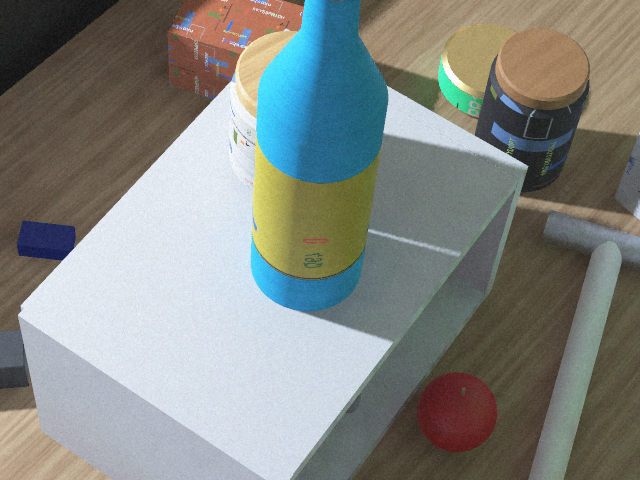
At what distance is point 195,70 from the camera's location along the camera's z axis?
1.324 metres

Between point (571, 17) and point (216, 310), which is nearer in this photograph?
point (216, 310)

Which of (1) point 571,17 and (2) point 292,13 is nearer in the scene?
(2) point 292,13

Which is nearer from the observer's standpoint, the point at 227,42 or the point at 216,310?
the point at 216,310

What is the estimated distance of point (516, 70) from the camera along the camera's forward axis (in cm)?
122.1

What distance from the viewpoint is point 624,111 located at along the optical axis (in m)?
1.370

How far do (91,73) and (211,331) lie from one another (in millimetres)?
409

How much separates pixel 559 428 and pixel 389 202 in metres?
0.227

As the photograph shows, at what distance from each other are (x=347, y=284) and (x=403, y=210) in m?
0.086

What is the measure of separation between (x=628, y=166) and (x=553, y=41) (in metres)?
0.124

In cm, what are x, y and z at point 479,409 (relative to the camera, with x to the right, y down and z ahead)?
(11.7, 12.5, 114.5)

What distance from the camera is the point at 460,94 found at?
1.337m

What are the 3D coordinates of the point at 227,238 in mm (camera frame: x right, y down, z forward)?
(-63, -1, 1066)

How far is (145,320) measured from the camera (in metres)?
1.028

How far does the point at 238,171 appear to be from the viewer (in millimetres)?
1080

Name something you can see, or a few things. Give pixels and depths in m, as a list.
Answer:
- jar [535,102]: 1.212 m

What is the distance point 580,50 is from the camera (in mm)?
1236

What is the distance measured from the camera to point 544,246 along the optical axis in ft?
4.225
